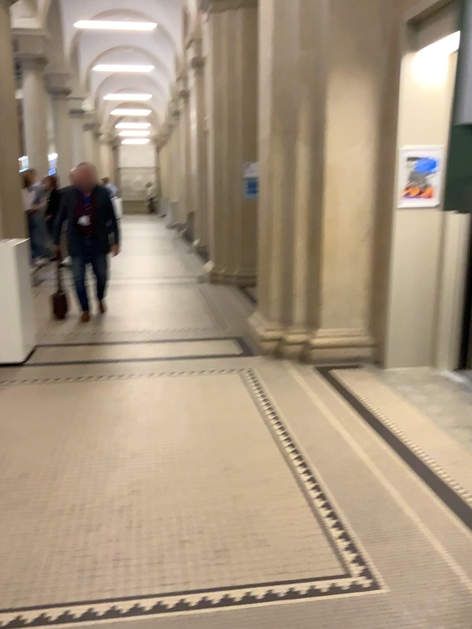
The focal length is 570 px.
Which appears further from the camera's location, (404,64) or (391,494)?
(404,64)

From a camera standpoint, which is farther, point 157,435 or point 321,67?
point 321,67

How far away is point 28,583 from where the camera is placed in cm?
213

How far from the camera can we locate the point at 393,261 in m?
4.51

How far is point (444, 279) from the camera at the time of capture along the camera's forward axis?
178 inches

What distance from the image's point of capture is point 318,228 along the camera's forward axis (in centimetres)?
477

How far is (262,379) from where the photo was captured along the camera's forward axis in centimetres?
435

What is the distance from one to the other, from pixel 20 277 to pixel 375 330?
298cm

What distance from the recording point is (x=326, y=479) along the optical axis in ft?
9.47

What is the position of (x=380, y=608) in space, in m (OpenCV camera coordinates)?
(0.50, 1.03, 2.01)

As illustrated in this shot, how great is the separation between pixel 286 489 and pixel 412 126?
9.75 ft

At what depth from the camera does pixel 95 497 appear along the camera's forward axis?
2.71 m

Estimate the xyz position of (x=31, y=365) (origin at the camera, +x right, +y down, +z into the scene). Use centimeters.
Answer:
(-167, 42, 467)

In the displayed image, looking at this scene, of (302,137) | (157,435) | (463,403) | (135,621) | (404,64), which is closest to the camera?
(135,621)

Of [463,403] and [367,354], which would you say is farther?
[367,354]

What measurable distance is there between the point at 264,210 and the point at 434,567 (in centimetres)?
334

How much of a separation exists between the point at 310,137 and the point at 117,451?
291 cm

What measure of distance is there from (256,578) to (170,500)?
668mm

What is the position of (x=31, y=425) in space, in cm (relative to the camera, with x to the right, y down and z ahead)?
(-128, 69, 356)

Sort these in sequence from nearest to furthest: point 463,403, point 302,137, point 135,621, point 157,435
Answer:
point 135,621, point 157,435, point 463,403, point 302,137

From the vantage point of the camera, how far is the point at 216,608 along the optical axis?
201cm

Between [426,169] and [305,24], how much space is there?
1475 mm

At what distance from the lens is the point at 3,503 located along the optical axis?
267 cm
